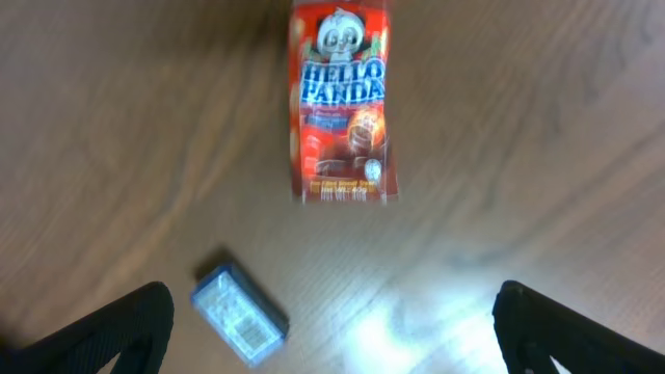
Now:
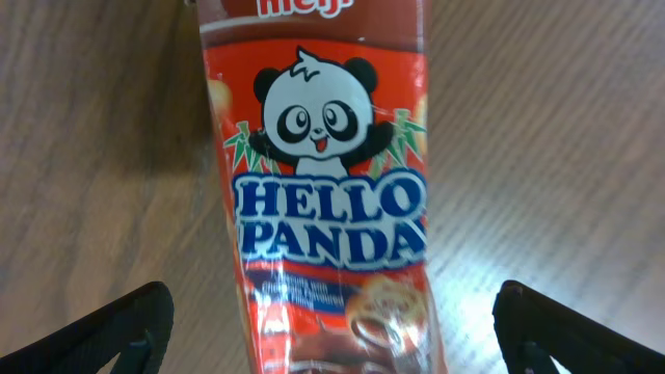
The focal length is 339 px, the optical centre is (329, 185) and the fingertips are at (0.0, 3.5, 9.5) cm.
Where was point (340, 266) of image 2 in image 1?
[347, 102]
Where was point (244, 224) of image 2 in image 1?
[305, 83]
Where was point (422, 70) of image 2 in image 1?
[385, 16]
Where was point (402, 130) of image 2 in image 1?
[376, 40]
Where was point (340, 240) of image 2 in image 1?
[347, 90]
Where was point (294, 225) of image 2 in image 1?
[327, 85]
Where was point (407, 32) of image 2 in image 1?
[379, 1]
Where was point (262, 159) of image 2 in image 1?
[315, 54]
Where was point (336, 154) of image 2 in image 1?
[348, 50]
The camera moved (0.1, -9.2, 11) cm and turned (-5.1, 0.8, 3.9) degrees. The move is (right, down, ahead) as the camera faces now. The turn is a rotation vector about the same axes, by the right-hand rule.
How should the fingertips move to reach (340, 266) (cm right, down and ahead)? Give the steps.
Same point in image 1: (347, 102)
Lens distortion: small
Without the rotation = (347, 102) rotated by (5.1, -0.8, -3.9) degrees = (336, 68)
Shift in y = 68 - 266 = -198 px
Pixels from centre = 68 - 185 = -117 px
Depth = (focal length × move down - pixels from centre × move ahead) / shift = (339 × (-9.2) - (-117) × 11) / (-198) = (-3118.8 - (-1287)) / (-198) = -1831.8 / (-198) = 9.3 cm
Right of the camera = (x - centre x) × depth / focal length = (340 - 329) × 9.3 / 339 = 0.3 cm
Down from the camera = (y - centre y) × depth / focal length = (266 - 185) × 9.3 / 339 = 2.2 cm
Offset = (right, down, depth) - fingertips = (0.3, 2.2, 9.3) - (0.0, 3.5, 9.5) = (0.3, -1.3, -0.2) cm
Between the fingers? maybe
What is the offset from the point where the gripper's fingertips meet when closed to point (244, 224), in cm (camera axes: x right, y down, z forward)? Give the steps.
Same point in image 1: (305, 83)
Lens distortion: small
Without the rotation = (305, 83) rotated by (5.1, -0.8, -3.9) degrees = (291, 51)
Shift in y = 51 - 224 = -173 px
Pixels from centre = 51 - 185 = -134 px
Depth = (focal length × move down - pixels from centre × move ahead) / shift = (339 × (-9.2) - (-134) × 11) / (-173) = (-3118.8 - (-1474)) / (-173) = -1644.8 / (-173) = 9.5 cm
Right of the camera = (x - centre x) × depth / focal length = (244 - 329) × 9.5 / 339 = -2.4 cm
Down from the camera = (y - centre y) × depth / focal length = (224 - 185) × 9.5 / 339 = 1.1 cm
Offset = (right, down, depth) - fingertips = (-2.4, 1.1, 9.5) - (0.0, 3.5, 9.5) = (-2.4, -2.4, 0.0) cm
Between the fingers? no
